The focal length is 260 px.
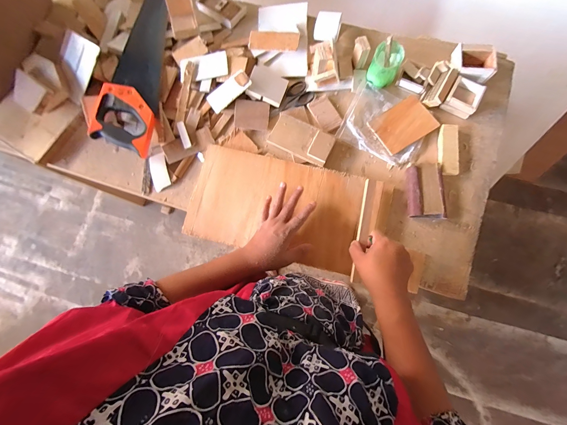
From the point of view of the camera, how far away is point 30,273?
51.12 inches

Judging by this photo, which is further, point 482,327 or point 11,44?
point 482,327

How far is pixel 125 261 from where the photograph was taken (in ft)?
4.218

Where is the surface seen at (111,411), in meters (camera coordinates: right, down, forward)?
(-0.122, 0.140, 0.180)

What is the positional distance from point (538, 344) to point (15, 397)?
5.357 feet

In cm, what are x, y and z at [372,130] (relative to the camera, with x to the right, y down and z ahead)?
(18.6, -17.0, 53.2)

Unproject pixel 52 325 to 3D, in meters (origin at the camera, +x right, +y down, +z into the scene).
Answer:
(-0.248, 0.121, 0.274)

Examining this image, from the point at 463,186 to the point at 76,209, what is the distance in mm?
1629

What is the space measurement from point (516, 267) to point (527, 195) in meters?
0.356

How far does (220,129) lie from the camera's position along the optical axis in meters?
0.545

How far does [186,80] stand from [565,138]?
1505mm

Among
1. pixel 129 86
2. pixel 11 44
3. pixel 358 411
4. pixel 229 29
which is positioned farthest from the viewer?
pixel 11 44

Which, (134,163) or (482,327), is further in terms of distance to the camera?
(482,327)

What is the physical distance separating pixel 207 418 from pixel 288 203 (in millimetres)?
331

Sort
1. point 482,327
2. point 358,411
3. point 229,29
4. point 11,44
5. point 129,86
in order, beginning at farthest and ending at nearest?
point 482,327
point 11,44
point 229,29
point 129,86
point 358,411

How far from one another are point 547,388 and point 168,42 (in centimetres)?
179.4

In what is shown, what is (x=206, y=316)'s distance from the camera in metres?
0.267

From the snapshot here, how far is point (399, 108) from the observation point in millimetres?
530

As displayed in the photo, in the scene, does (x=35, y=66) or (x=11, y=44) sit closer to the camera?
(x=35, y=66)

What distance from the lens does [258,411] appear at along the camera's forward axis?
202mm

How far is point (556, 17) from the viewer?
69.5cm

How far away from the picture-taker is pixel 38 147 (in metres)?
0.521

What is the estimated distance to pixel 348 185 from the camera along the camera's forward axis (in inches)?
20.04
